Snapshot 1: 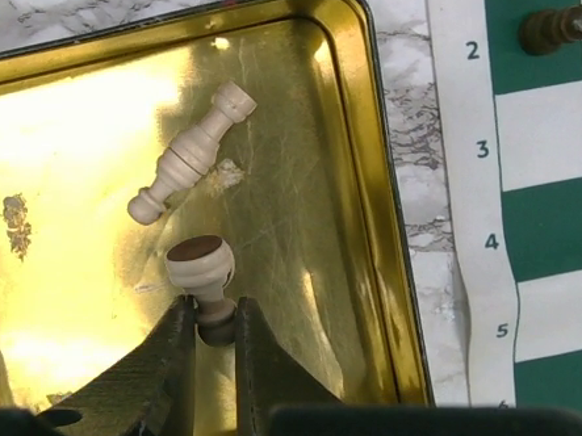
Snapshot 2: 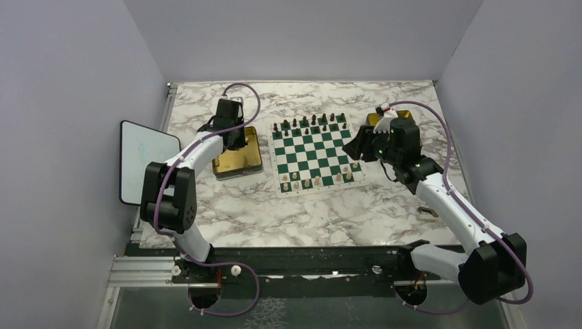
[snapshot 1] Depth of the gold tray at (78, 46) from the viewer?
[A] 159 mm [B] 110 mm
[A]
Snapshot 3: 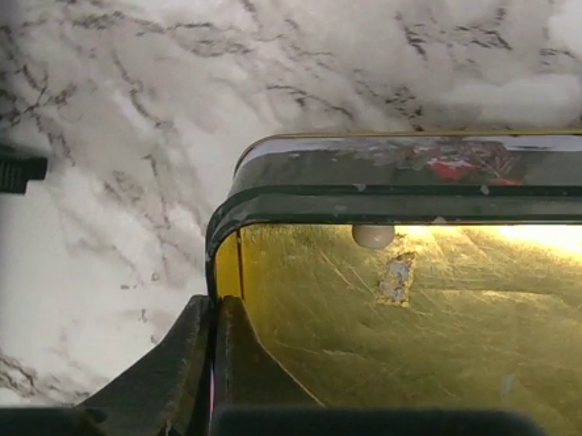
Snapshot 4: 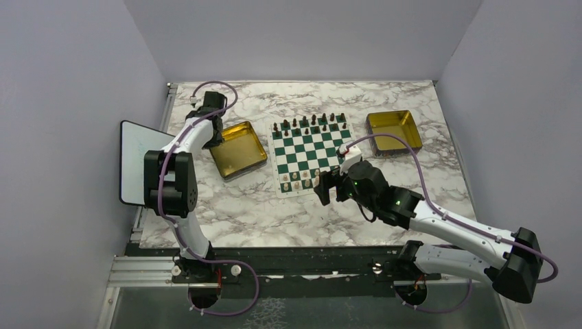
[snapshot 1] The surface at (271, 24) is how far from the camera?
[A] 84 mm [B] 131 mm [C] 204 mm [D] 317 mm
[C]
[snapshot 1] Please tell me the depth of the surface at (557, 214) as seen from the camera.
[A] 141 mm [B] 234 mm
[B]
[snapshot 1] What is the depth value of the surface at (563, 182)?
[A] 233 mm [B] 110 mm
[A]
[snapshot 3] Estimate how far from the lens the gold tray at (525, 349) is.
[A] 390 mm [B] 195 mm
[B]
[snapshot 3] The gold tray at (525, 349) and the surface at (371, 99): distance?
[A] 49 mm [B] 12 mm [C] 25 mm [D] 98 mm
[D]
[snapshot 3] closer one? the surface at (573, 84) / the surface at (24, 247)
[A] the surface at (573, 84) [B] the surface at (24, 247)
[A]
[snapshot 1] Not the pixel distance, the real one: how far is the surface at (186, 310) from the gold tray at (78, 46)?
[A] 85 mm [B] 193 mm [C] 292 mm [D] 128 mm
[A]
